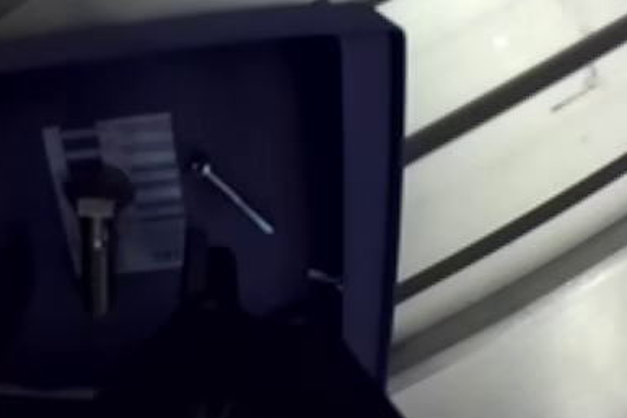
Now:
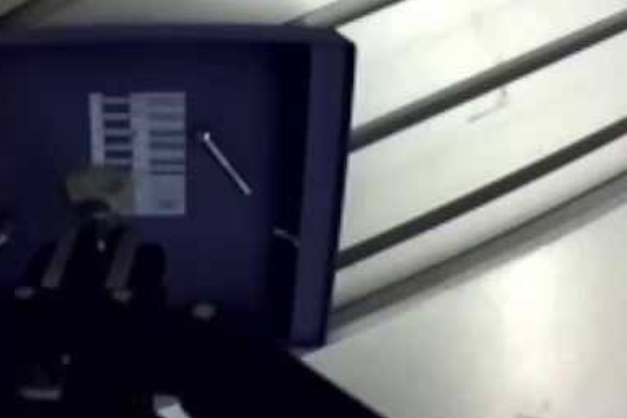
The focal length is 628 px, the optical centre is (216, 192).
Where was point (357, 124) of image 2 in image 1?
[412, 130]
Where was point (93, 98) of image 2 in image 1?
[49, 134]
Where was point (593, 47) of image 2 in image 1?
out of view
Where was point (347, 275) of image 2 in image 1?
[409, 308]
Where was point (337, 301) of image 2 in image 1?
[399, 336]
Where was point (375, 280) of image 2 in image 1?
[443, 308]
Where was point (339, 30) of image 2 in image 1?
[381, 9]
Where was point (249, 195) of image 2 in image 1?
[273, 234]
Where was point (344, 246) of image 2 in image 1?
[403, 277]
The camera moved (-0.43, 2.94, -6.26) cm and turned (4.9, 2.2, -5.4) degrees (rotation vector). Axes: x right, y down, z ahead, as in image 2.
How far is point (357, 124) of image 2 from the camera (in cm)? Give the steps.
Match in image 1: (412, 130)
Lens distortion: too large to triangulate
Depth by eye ≈ 24.3 cm
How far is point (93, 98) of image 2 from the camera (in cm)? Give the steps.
Match in image 1: (49, 134)
Lens distortion: small
Without the rotation = (49, 134) rotated by (-4.9, -2.2, 5.4) degrees = (28, 171)
Disparity in y = 171 - 98 = 73 px
Pixels from centre = 171 - 192 = -21 px
Depth = (focal length × move down - pixels from centre × move ahead) / disparity = (628 × 2.94 - (-21) × (-6.26)) / 73 = (1846.32 - 131.46) / 73 = 1714.86 / 73 = 23.5 cm
